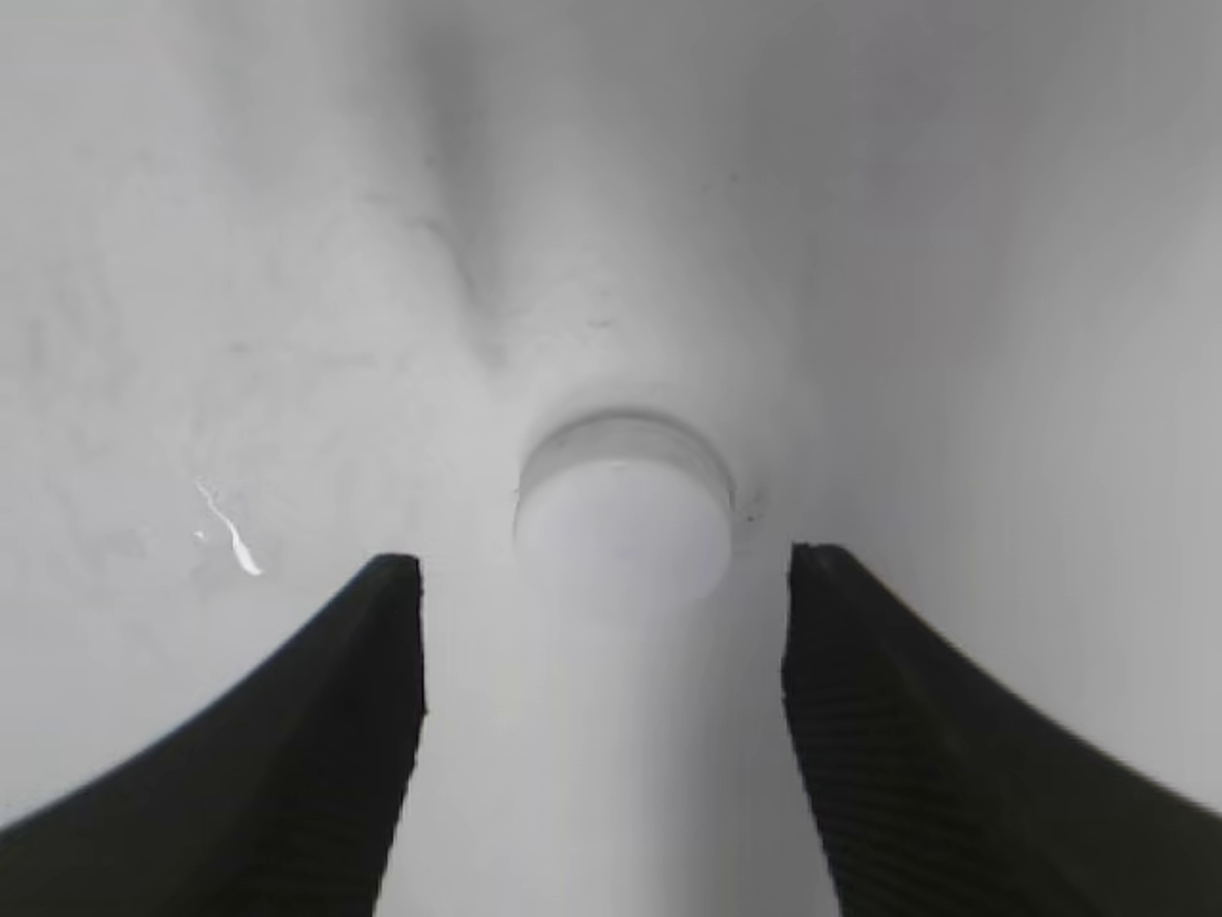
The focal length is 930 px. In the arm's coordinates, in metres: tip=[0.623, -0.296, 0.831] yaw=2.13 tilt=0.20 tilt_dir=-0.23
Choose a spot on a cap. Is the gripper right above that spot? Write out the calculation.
Cap: at (625, 520)
Where the gripper would land: (638, 442)
Error right in the image ≈ -0.002 m
Error up in the image ≈ -0.014 m
Image right, in the arm's axes = (cos(yaw), sin(yaw)) = (cos(2.13), sin(2.13)) = (-0.531, 0.848)
Image up, in the arm's axes = (-sin(yaw), cos(yaw)) = (-0.848, -0.531)
Move = error right · image right + error up · image up = -0.002 · (-0.531, 0.848) + (-0.014) · (-0.848, -0.531) = (0.013, 0.006) m
New position = tip + move = (0.623, -0.296) + (0.013, 0.006) = (0.636, -0.290) m
Distance to move = √(0.013² + 0.006²) = 0.014 m
Lined up (within 0.02 m)? 0.014 < 0.02, so yes
